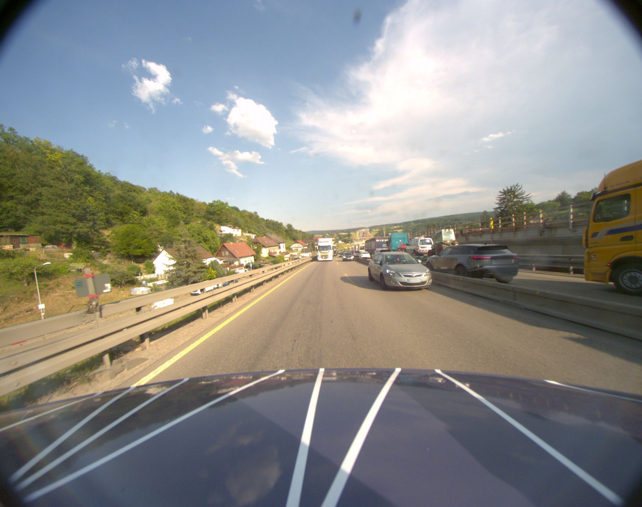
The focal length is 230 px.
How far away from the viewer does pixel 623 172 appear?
6518 mm

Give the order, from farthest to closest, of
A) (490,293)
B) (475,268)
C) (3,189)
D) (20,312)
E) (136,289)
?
(3,189) > (136,289) > (20,312) > (475,268) > (490,293)

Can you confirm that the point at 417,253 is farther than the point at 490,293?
Yes

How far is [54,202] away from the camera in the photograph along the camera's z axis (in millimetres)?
40981

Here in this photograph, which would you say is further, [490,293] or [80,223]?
[80,223]

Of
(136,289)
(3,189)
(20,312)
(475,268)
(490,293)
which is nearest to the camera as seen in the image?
(490,293)

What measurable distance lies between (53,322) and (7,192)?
43751 mm

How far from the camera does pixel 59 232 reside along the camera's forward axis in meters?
41.4

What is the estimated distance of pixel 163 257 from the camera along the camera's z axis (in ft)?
163

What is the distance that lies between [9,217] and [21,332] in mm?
42753

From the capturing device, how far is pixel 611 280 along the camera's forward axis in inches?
271

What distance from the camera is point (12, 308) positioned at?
91.1 feet

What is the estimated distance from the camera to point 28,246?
40.6m

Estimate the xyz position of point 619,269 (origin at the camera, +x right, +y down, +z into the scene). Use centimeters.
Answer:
(890, 42, 675)

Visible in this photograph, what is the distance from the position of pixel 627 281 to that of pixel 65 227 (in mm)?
65846

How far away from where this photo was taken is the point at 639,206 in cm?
613

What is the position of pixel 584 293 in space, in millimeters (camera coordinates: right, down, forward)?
(8644, 1235, 7428)

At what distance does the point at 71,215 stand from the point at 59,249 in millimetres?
6738

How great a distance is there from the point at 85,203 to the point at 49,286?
1925cm

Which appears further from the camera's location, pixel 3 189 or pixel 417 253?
pixel 3 189

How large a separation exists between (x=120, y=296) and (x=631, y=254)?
172 feet

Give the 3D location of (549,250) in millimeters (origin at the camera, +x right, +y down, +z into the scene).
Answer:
(18354, -478, 18171)

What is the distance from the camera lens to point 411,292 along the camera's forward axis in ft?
28.6
